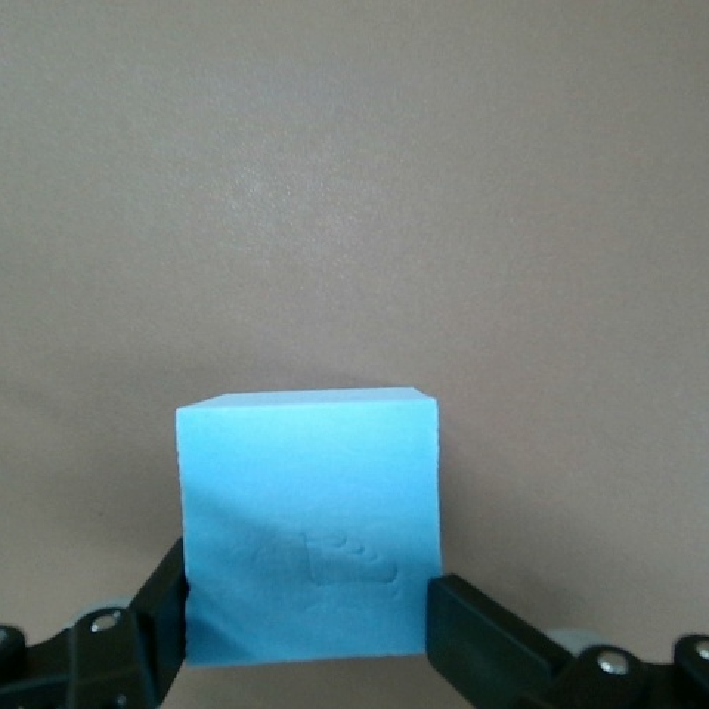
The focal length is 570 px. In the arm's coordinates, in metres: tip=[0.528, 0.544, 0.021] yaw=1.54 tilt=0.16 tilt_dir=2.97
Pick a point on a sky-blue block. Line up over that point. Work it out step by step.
Sky-blue block: at (309, 488)
Where the gripper would land: (329, 564)
Gap right in the picture ≈ -0.004 m
Gap up in the picture ≈ 0.028 m
Picture right, in the arm's axes = (cos(yaw), sin(yaw)) = (cos(1.54), sin(1.54)) = (0.031, 1.000)
Picture up, in the arm's axes = (-sin(yaw), cos(yaw)) = (-1.000, 0.031)
Move = gap right * picture right + gap up * picture up = -0.004 * (0.031, 1.000) + 0.028 * (-1.000, 0.031) = (-0.028, -0.003) m
New position = tip + move = (0.528, 0.544) + (-0.028, -0.003) = (0.500, 0.541) m
Length of the move = sqrt((-0.028)^2 + (-0.003)^2) = 0.028 m
Already lined up (within 0.02 m)? 0.028 >= 0.02, so no
